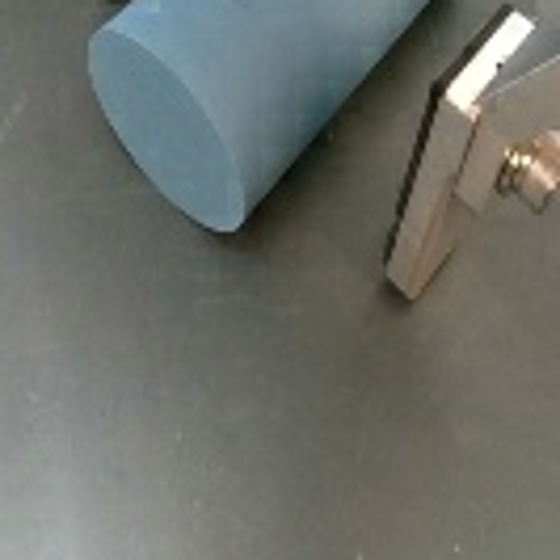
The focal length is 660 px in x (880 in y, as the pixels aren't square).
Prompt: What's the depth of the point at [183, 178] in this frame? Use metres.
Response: Close to 0.137 m.

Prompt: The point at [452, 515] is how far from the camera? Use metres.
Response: About 0.120 m from the camera.

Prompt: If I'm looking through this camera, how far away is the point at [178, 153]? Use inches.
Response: Close to 5.3 in.

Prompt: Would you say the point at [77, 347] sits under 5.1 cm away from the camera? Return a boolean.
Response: false

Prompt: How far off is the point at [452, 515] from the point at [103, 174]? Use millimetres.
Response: Estimated: 89 mm.

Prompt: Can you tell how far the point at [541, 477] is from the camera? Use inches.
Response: It's 4.9 in away.

